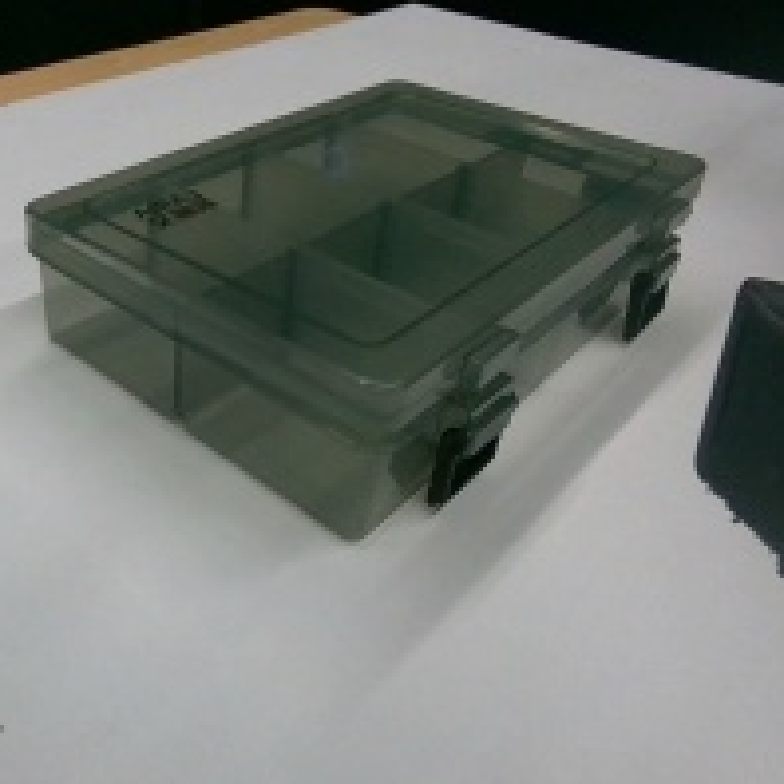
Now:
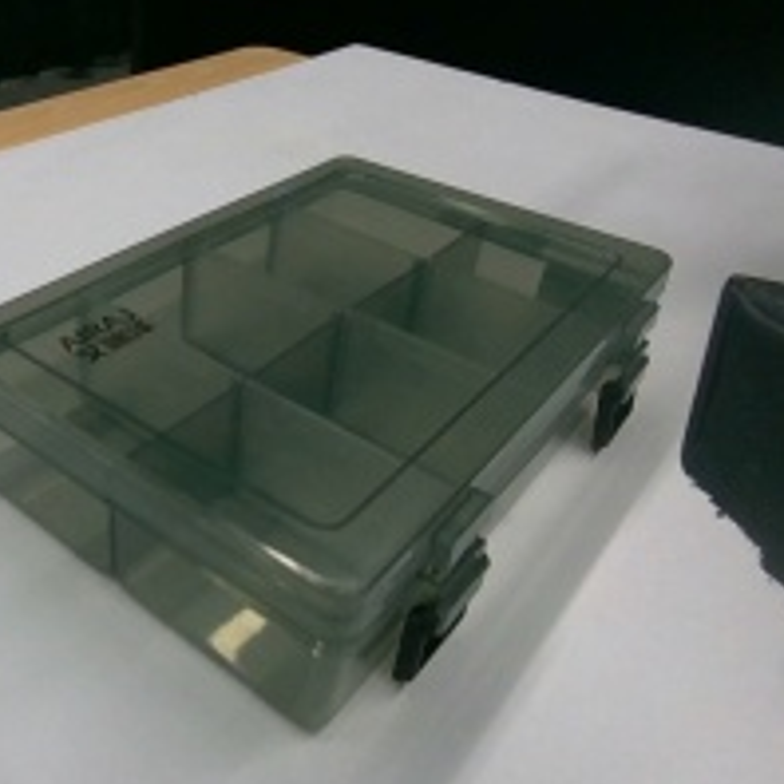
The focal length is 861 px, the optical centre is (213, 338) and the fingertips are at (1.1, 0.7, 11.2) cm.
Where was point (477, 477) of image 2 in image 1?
[504, 317]
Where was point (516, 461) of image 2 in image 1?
[545, 318]
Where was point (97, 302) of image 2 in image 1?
[168, 188]
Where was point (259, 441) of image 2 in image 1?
[311, 289]
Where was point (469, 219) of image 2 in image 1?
[513, 135]
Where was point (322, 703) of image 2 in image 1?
[360, 510]
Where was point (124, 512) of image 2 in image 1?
[189, 344]
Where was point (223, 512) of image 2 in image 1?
[278, 332]
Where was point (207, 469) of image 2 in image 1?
[266, 304]
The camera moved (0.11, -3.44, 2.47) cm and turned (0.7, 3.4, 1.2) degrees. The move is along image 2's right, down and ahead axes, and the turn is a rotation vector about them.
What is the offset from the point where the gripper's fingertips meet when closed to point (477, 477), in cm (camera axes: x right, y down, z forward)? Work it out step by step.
In image 1: (504, 317)
Lens distortion: small
With the camera's turn undone = (504, 317) rotated by (-0.7, -3.4, -1.2) degrees = (448, 322)
Shift in y = 322 - 477 = -155 px
Pixels from centre = 322 - 338 = -16 px
Depth = (focal length × move down - pixels from centre × move ahead) / shift = (861 × (-3.44) - (-16) × 2.47) / (-155) = (-2961.84 - (-39.52)) / (-155) = -2922.32 / (-155) = 18.9 cm
Right of the camera = (x - centre x) × depth / focal length = (477 - 213) × 18.9 / 861 = 5.8 cm
Down from the camera = (y - centre y) × depth / focal length = (477 - 338) × 18.9 / 861 = 3.1 cm
Offset = (right, down, depth) - fingertips = (5.8, 3.1, 18.9) - (1.1, 0.7, 11.2) = (4.7, 2.4, 7.7) cm
Between the fingers? no
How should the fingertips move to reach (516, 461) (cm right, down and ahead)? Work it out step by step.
In image 1: (545, 318)
Lens distortion: small
With the camera's turn undone = (545, 318) rotated by (-0.7, -3.4, -1.2) degrees = (487, 323)
Shift in y = 323 - 461 = -138 px
Pixels from centre = 323 - 338 = -15 px
Depth = (focal length × move down - pixels from centre × move ahead) / shift = (861 × (-3.44) - (-15) × 2.47) / (-138) = (-2961.84 - (-37.05)) / (-138) = -2924.79 / (-138) = 21.2 cm
Right of the camera = (x - centre x) × depth / focal length = (516 - 213) × 21.2 / 861 = 7.5 cm
Down from the camera = (y - centre y) × depth / focal length = (461 - 338) × 21.2 / 861 = 3.0 cm
Offset = (right, down, depth) - fingertips = (7.5, 3.0, 21.2) - (1.1, 0.7, 11.2) = (6.4, 2.3, 10.0) cm
Between the fingers? no
